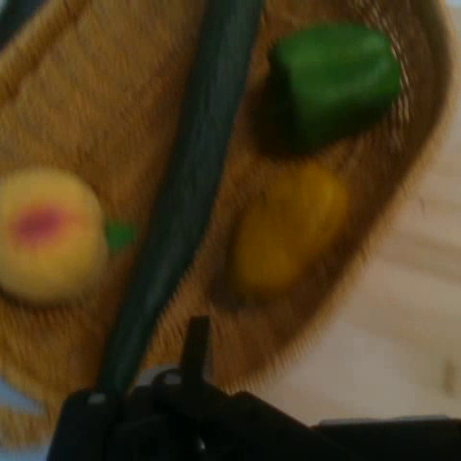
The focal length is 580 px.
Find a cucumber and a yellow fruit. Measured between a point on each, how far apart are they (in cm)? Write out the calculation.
Cucumber: at (187, 192), depth ≈ 36.2 cm
Yellow fruit: at (289, 226), depth ≈ 34.1 cm
Offset in the image plane ≈ 6.5 cm
Depth offset = 36.2 - 34.1 = 2.1 cm
Total distance = √(offset in the image plane² + depth offset²) = √(6.5² + 2.1²) = 6.8 cm
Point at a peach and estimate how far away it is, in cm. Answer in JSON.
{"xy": [39, 234], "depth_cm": 35.1}
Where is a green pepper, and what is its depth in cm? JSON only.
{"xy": [335, 79], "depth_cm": 36.8}
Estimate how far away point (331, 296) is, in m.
0.327
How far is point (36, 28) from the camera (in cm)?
38.1
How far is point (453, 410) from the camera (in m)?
0.358
